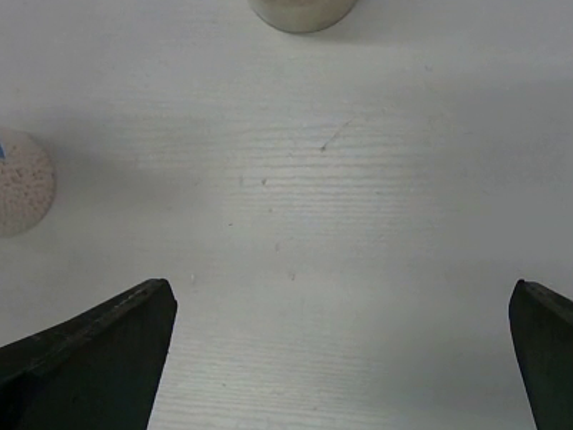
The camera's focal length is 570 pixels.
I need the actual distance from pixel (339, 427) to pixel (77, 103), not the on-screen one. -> about 221 millimetres
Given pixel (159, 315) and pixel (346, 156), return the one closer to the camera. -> pixel (159, 315)
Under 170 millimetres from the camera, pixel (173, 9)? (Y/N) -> N
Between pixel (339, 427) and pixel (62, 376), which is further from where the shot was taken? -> pixel (339, 427)
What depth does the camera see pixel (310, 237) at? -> about 291 millimetres
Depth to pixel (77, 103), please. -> about 316 millimetres
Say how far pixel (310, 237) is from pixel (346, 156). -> about 46 millimetres
